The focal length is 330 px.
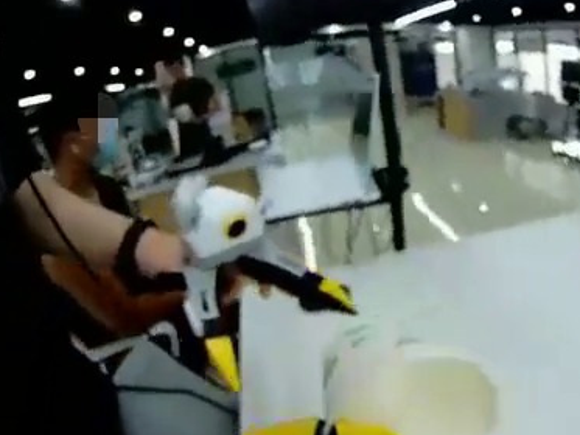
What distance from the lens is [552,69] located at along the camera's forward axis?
11.414 feet

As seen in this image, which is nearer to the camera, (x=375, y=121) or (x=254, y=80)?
(x=375, y=121)

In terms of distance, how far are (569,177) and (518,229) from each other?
11.664ft

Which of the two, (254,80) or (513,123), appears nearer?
(513,123)

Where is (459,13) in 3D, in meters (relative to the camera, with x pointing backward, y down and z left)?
(-3.969, -3.369, -2.481)

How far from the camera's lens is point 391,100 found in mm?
702

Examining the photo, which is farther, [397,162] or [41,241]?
[397,162]

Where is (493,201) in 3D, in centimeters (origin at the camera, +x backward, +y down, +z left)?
(-262.6, -21.5, -184.7)

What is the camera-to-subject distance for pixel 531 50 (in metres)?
3.61

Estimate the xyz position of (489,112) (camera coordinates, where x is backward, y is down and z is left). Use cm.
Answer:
(-420.0, -172.9, -292.9)

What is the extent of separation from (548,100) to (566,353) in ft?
16.95

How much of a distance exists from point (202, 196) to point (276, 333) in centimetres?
33.7

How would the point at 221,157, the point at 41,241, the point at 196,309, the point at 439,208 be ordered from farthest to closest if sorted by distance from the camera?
1. the point at 439,208
2. the point at 221,157
3. the point at 41,241
4. the point at 196,309

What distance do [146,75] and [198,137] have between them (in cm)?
379.1

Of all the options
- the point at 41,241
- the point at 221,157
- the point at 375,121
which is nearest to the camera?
the point at 41,241

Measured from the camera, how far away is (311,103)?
5.44 meters

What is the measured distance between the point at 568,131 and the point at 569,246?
189.74 inches

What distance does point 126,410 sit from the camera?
0.948 feet

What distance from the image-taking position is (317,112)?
549.1 cm

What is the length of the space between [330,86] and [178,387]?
5.53m

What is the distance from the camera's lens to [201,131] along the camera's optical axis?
2429 millimetres

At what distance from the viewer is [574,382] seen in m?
0.29

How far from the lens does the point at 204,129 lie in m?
2.45
